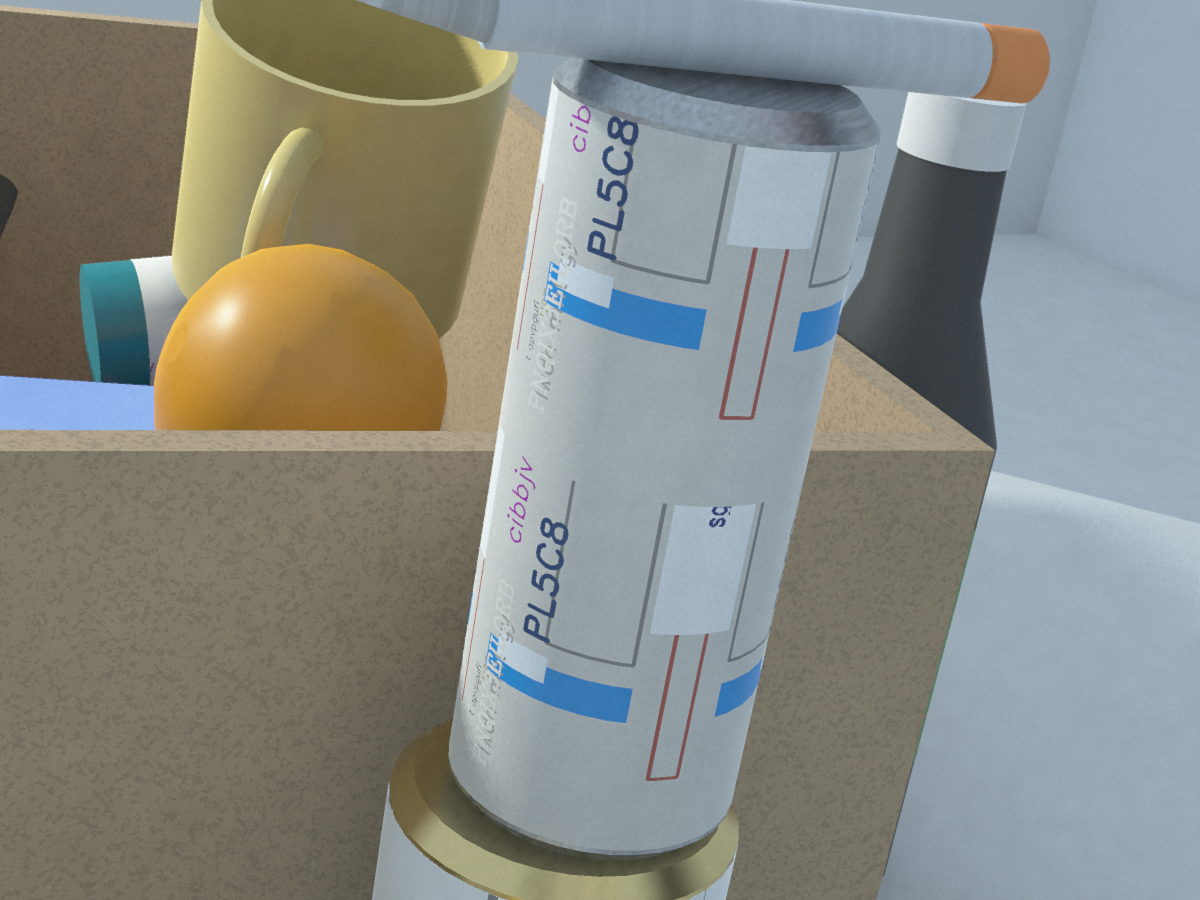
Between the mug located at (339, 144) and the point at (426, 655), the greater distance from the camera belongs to the mug located at (339, 144).
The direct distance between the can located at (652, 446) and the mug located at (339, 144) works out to 245 millimetres.
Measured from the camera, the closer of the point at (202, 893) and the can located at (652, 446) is the can located at (652, 446).
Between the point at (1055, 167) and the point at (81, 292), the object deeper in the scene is the point at (1055, 167).
